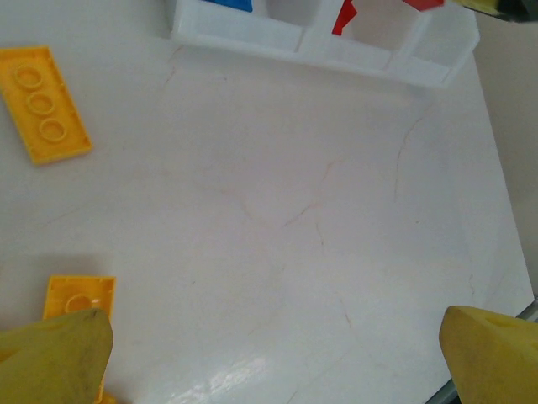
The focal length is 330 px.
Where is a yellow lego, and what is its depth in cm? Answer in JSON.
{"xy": [42, 108], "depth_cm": 18.7}
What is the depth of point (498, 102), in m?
0.602
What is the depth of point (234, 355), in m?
0.238
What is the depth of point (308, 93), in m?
0.323
